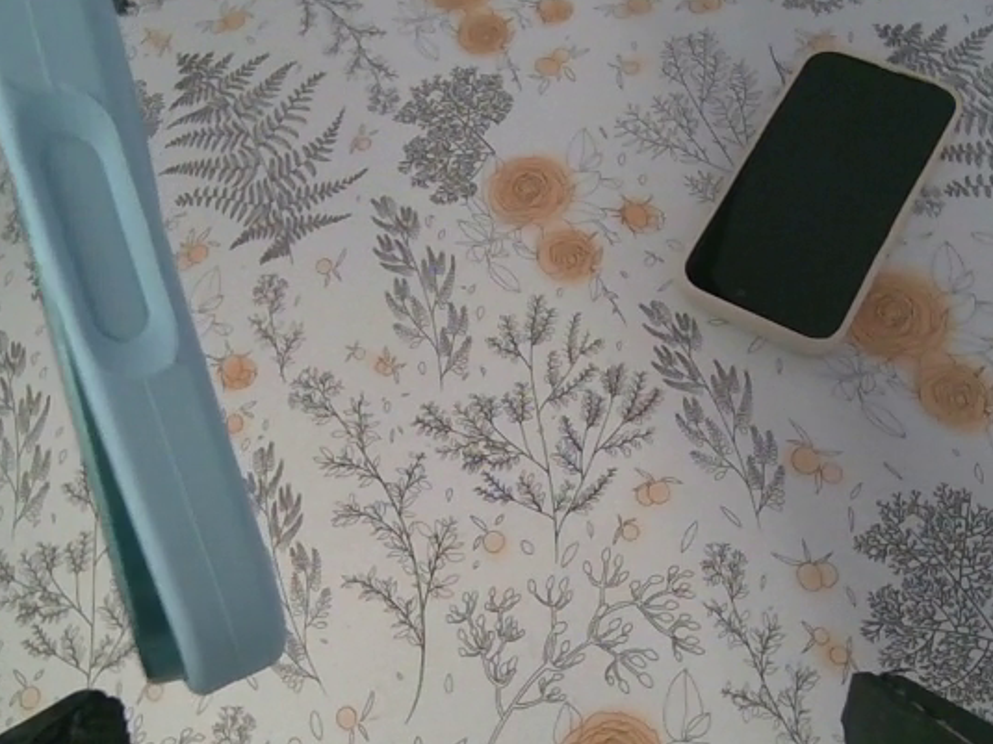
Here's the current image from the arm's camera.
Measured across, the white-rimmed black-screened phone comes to 7.0 centimeters.
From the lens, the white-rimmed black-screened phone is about 34.9 centimeters away.
